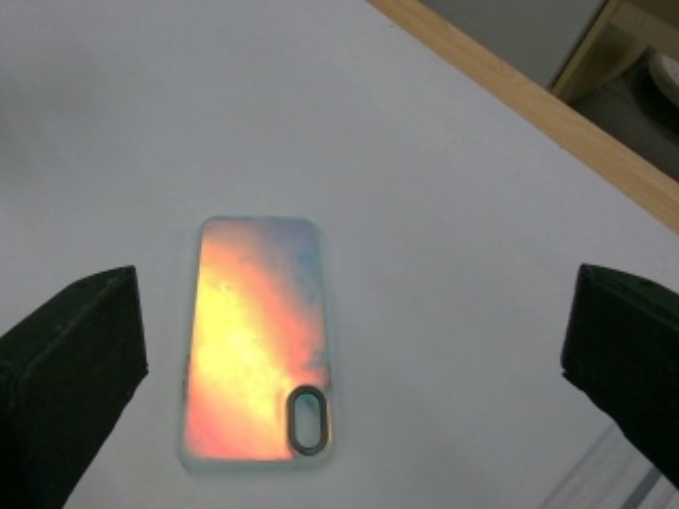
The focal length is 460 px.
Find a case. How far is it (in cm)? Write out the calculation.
Pixel: (255, 342)
Endpoints: (192, 340), (325, 340)
Size in pixels = 325 - 192 = 133 px
True size ≈ 7.1 cm
Depth = focal length × true size / size in pixels = 460 × 7.1 / 133 = 24.6 cm
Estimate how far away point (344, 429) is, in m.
0.23
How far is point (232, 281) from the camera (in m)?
0.26
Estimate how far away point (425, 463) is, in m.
0.23
